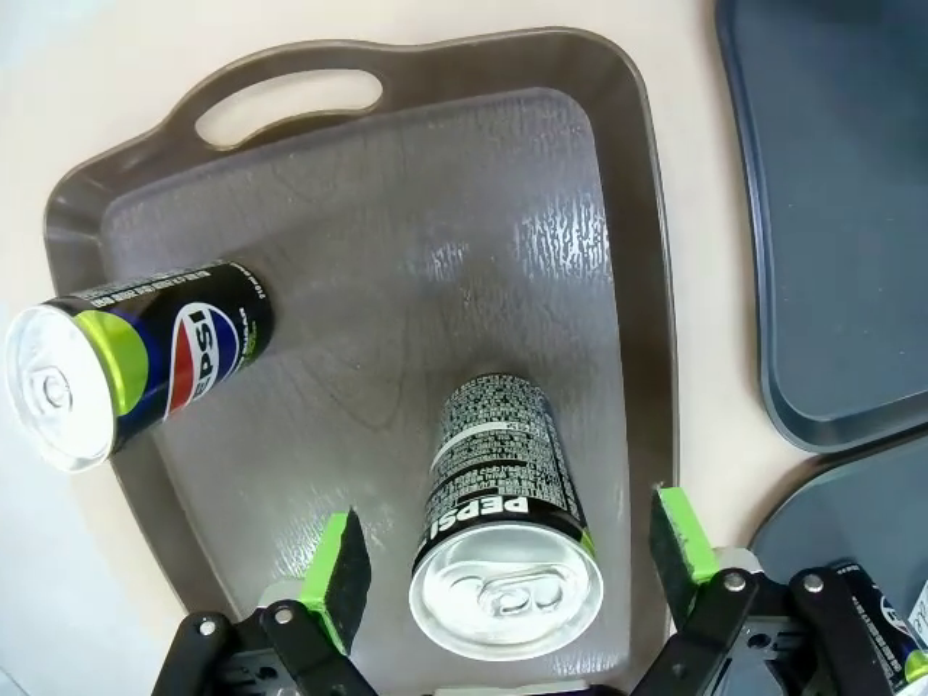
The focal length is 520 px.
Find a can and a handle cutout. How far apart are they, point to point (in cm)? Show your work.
Can: pixel (508, 579), depth ≈ 12.9 cm
Handle cutout: pixel (276, 100), depth ≈ 19.5 cm
Offset across the image ≈ 19.6 cm
Depth offset = 19.5 - 12.9 = 6.6 cm
Total distance = √(offset across the image² + depth offset²) = √(19.6² + 6.6²) = 20.7 cm
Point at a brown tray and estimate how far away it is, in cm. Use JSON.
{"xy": [445, 232], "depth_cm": 21.4}
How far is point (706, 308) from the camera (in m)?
0.22
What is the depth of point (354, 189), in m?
0.21
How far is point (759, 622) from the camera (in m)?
0.08
